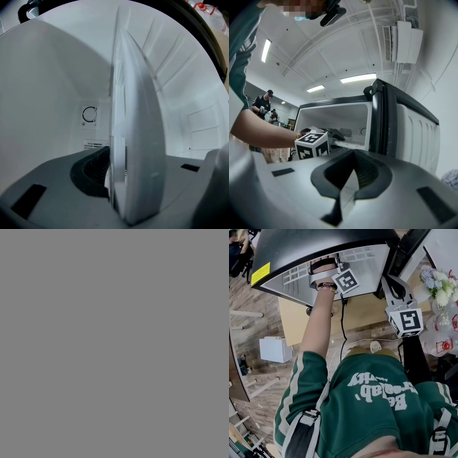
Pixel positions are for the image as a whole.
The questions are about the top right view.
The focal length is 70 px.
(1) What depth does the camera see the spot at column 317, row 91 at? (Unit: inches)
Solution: Estimated at 160.7 inches.
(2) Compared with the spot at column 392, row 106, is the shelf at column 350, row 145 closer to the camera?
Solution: No
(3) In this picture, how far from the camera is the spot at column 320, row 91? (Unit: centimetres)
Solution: Maybe 398.3 centimetres.
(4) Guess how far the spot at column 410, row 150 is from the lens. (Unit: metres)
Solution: It's about 0.090 metres away.
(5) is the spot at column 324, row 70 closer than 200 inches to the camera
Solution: Yes
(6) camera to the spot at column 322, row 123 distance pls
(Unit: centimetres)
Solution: I'd estimate 44.9 centimetres.
